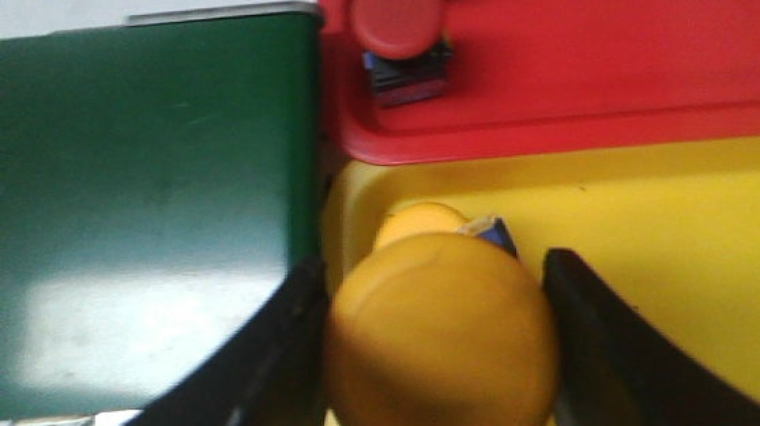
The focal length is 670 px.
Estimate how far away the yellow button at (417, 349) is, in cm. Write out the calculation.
Physical size ≈ 3.4 cm
Edge pixels: (324, 349), (557, 349)
Size in pixels = 557 − 324 = 233 px
Depth = focal length × physical size ÷ size in pixels = 670 × 3.4 ÷ 233 = 9.8 cm
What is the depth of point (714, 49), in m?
0.34
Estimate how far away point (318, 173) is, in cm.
26.9
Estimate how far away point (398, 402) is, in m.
0.09
